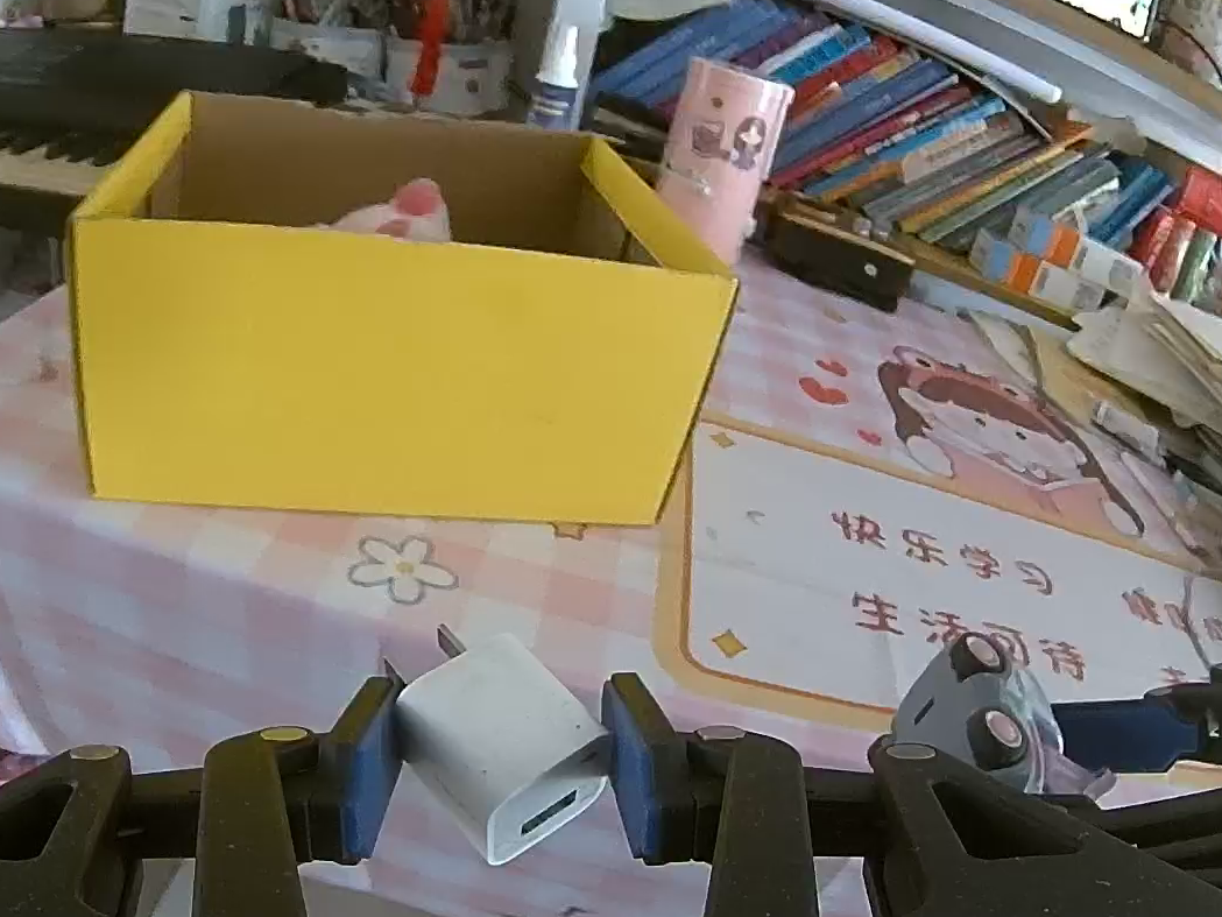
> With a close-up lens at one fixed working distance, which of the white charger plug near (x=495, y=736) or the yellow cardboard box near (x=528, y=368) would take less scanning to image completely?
The white charger plug.
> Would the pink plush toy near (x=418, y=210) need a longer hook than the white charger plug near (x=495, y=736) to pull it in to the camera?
Yes.
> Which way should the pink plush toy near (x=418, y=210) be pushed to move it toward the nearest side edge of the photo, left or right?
Left.
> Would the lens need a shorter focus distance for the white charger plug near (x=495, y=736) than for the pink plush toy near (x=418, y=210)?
Yes.
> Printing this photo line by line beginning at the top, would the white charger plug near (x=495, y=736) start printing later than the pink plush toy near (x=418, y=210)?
Yes.
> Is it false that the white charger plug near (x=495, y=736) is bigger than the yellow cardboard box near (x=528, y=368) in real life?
Yes.
